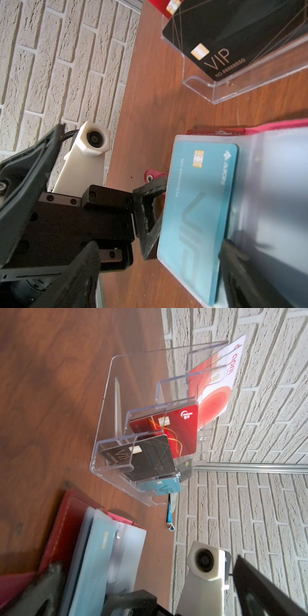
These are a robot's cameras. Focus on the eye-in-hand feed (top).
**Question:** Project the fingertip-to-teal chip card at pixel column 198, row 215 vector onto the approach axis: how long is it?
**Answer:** 16 mm

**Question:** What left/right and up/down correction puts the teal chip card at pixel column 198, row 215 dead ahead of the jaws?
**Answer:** Right: 25 mm, then up: 7 mm

